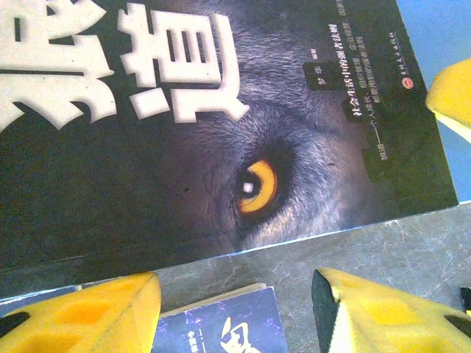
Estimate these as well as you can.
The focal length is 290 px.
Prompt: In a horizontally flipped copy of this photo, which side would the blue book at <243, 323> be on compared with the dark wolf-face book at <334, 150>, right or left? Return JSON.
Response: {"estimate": "right"}

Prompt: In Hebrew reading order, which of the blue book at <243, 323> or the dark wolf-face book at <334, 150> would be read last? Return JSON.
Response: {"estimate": "the blue book"}

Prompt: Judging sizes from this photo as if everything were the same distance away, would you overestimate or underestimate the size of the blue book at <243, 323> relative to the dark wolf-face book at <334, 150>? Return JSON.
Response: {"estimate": "underestimate"}

